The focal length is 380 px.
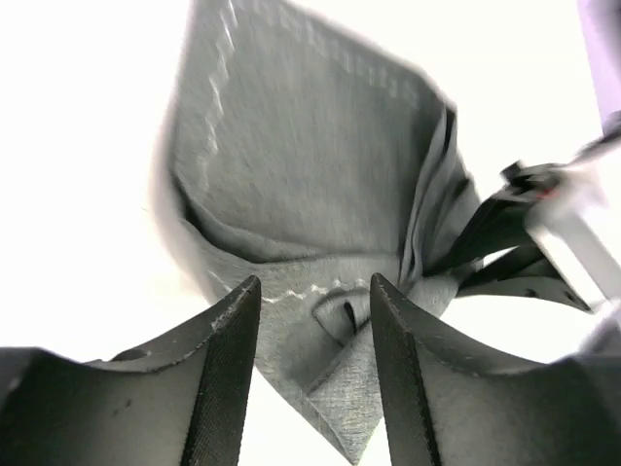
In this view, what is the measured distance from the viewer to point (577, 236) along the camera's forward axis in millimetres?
134

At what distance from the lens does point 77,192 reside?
16.9cm

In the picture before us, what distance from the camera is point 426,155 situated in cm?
31.1

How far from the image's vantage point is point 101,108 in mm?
178

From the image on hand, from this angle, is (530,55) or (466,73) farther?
(530,55)

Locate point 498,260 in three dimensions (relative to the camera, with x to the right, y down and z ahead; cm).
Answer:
(12.5, 1.8, 25.0)

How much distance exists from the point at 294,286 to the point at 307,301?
1.3cm

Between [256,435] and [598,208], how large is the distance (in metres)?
0.193

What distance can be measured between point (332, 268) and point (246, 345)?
12.8cm

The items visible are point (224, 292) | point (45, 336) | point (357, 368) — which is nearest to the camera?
point (45, 336)

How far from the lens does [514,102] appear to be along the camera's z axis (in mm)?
421

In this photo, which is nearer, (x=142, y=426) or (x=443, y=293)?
(x=142, y=426)

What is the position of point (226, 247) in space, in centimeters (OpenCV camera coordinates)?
(-4.4, 0.8, 20.2)

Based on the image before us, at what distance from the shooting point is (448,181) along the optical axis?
315 mm

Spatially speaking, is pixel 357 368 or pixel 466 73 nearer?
pixel 357 368

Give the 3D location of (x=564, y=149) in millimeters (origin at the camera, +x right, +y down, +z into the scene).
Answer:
(331, -109, 489)

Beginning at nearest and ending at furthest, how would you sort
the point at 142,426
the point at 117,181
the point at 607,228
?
1. the point at 142,426
2. the point at 607,228
3. the point at 117,181

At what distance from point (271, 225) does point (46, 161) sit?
11.0cm

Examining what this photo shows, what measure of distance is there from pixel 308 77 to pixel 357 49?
0.060 m

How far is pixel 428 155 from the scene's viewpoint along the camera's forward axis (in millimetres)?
310

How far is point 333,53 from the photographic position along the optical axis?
0.264m

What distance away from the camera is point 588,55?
580mm

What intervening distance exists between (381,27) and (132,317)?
0.274 meters
